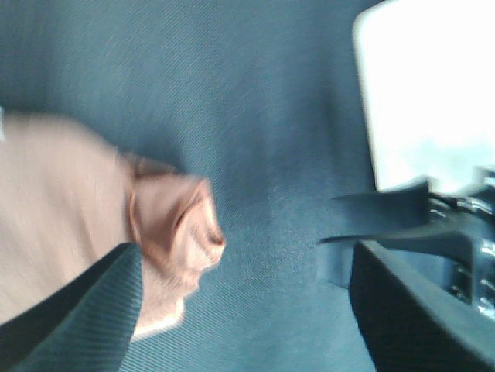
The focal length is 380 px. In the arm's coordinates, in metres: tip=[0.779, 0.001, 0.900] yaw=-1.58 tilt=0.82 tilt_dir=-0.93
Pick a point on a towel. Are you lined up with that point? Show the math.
Towel: pixel (78, 209)
Going straight down, the gripper lands at: (74, 235)
Gap right in the picture ~ 0.001 m
Gap up in the picture ~ 0.016 m
Picture right, in the arm's axes = (cos(yaw), sin(yaw)) = (cos(-1.58), sin(-1.58)) = (-0.009, -1.000)
Picture up, in the arm's axes = (-sin(yaw), cos(yaw)) = (1.000, -0.009)
Move = gap right * picture right + gap up * picture up = 0.001 * (-0.009, -1.000) + 0.016 * (1.000, -0.009) = (0.016, -0.001) m
Goal = tip + move = (0.779, 0.001) + (0.016, -0.001) = (0.795, 0.000) m
Length of the move = sqrt(0.016**2 + (-0.001)**2) = 0.016 m
Lined up (within 0.02 m)? 0.016 < 0.02, so yes
